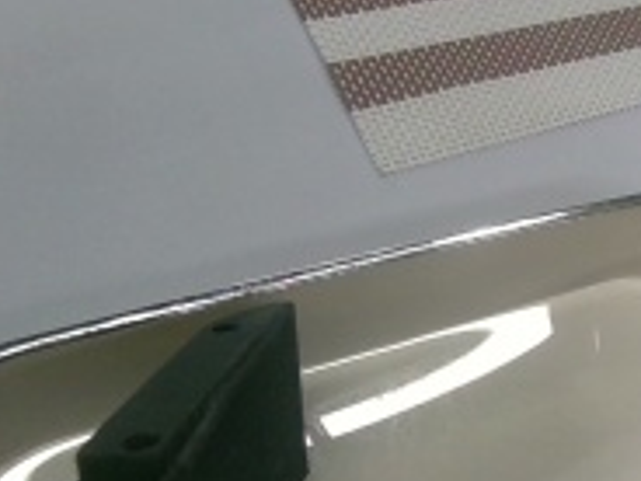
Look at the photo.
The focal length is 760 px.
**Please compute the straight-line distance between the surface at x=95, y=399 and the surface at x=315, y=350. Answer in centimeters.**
~3.9 cm

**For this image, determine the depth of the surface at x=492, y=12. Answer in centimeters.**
~16.8 cm

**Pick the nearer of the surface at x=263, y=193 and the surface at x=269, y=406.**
the surface at x=269, y=406

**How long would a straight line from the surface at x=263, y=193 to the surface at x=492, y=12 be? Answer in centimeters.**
~7.0 cm

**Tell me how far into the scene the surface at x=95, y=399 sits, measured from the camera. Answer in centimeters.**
~9.2 cm

